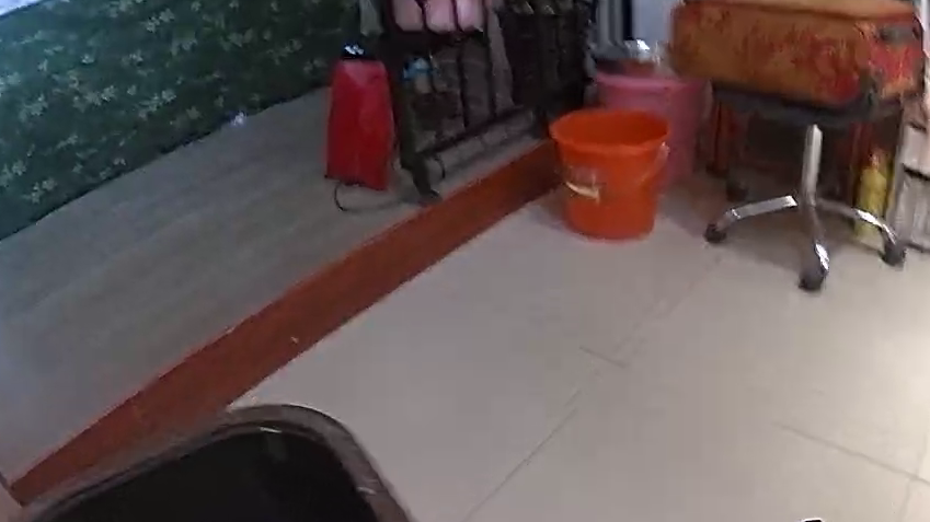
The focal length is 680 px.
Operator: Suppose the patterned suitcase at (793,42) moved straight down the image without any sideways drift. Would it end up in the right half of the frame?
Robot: Yes
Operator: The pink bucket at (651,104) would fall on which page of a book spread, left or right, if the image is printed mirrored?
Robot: Left
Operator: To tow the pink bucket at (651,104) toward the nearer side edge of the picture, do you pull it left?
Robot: No
